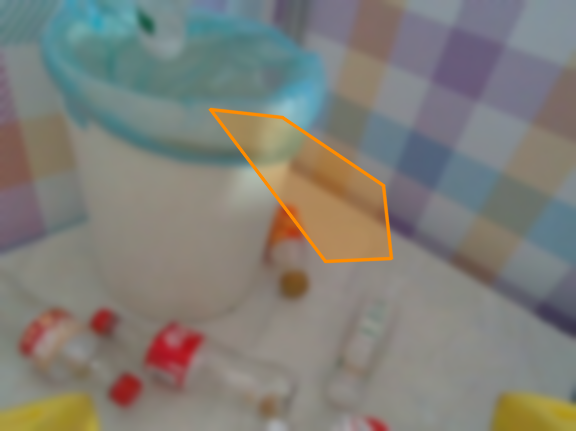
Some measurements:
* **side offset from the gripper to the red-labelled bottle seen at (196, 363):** Left 4.0in.
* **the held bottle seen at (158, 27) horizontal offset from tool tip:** Left 5.2in.
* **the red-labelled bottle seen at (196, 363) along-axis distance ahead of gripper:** 11.1in.
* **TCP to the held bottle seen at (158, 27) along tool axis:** 16.0in.
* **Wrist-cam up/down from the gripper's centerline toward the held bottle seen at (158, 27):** Up.
